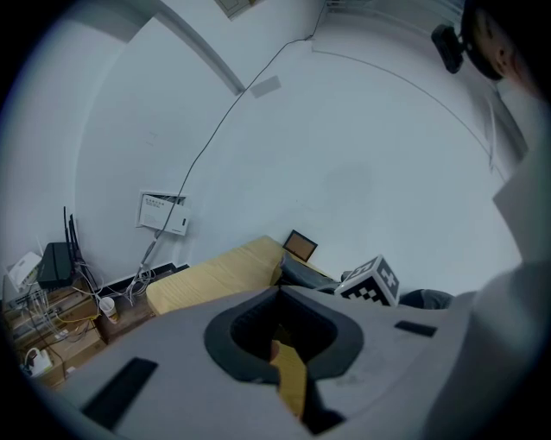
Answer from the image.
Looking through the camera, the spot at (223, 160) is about 78.7 cm away.
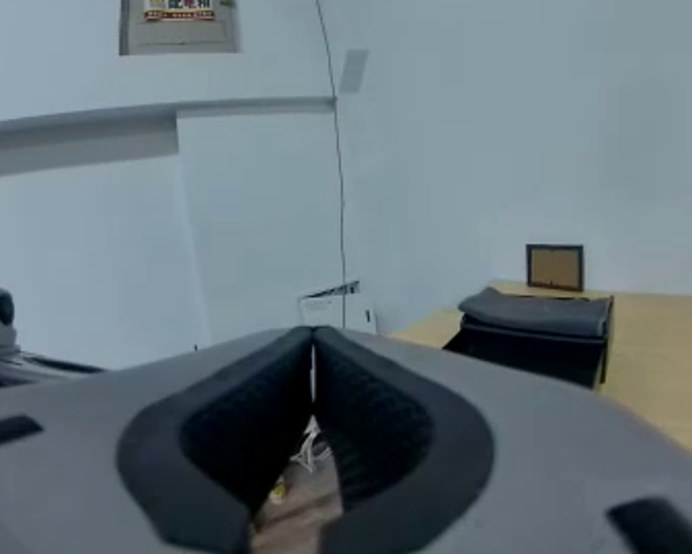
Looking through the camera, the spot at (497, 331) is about 52.9 cm away.
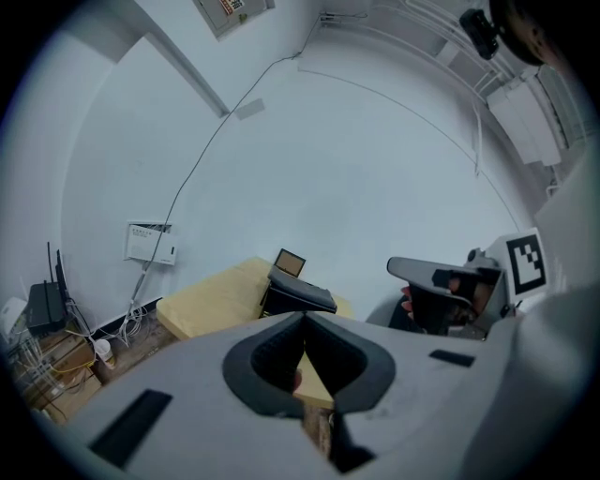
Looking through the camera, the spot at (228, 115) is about 67.9 cm away.
